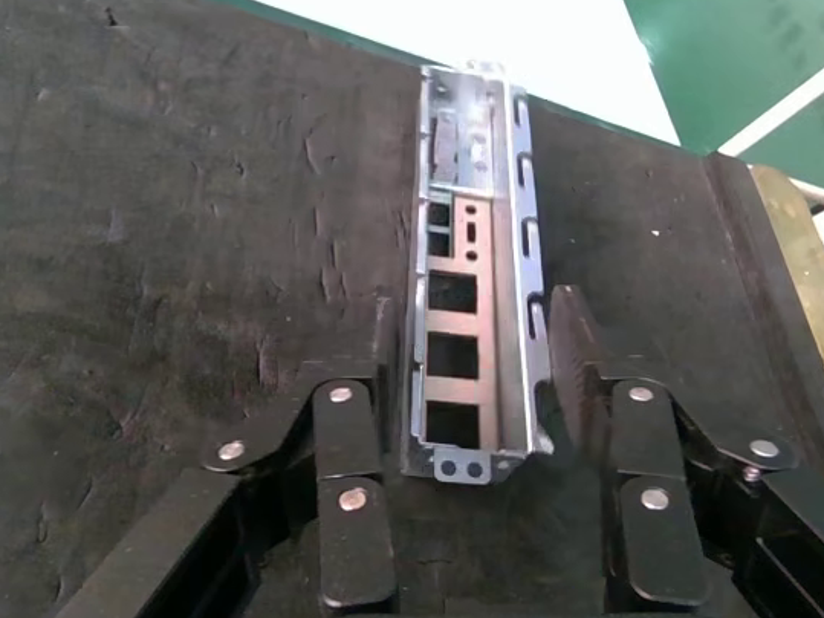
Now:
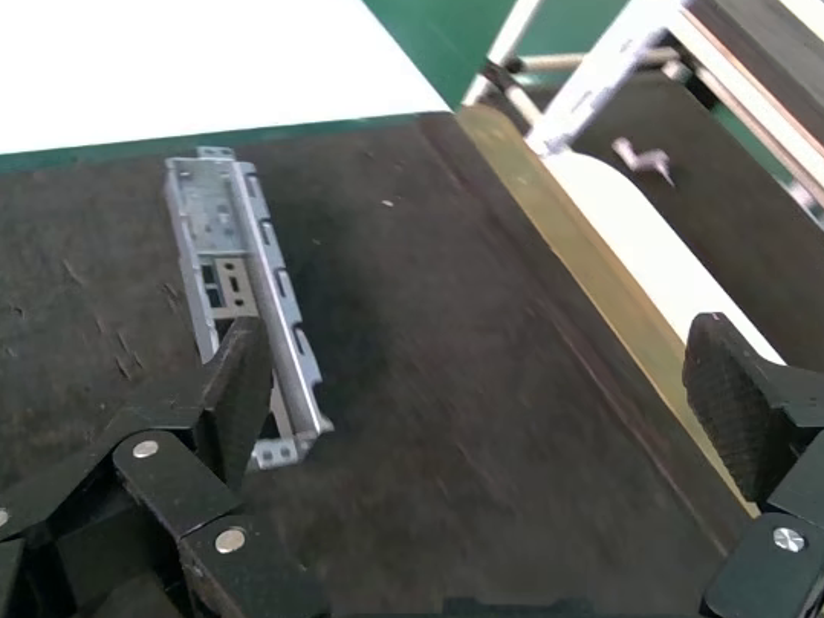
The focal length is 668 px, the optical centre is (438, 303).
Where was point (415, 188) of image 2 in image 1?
[687, 229]
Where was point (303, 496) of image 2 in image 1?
[473, 536]
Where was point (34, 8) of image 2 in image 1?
out of view
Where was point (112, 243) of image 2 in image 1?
[362, 143]
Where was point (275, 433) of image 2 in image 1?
[473, 442]
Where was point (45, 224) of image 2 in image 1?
[302, 92]
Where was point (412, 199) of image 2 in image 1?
[681, 239]
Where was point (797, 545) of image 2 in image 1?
on the gripper
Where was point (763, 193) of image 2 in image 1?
out of view
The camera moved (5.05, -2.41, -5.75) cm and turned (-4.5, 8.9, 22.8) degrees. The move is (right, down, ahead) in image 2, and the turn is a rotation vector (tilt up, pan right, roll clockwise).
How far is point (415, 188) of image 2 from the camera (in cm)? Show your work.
Same point in image 1: (687, 229)
Lens distortion: small
Without the rotation = (687, 229) rotated by (4.5, -8.9, -22.8) degrees = (524, 112)
Shift in x = 524 - 415 = 109 px
Pixels from centre = 524 - 438 = 86 px
Depth = (focal length * move right - pixels from centre * move ahead) / shift = (668 * 5.05 - 86 * (-5.75)) / 109 = (3373.4 - (-494.5)) / 109 = 3867.9 / 109 = 35.5 cm
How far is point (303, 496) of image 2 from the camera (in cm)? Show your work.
Same point in image 1: (473, 536)
Lens distortion: small
Without the rotation = (473, 536) rotated by (4.5, -8.9, -22.8) degrees = (447, 468)
Shift in x = 447 - 303 = 144 px
Pixels from centre = 447 - 438 = 9 px
Depth = (focal length * move right - pixels from centre * move ahead) / shift = (668 * 5.05 - 9 * (-5.75)) / 144 = (3373.4 - (-51.75)) / 144 = 3425.15 / 144 = 23.8 cm
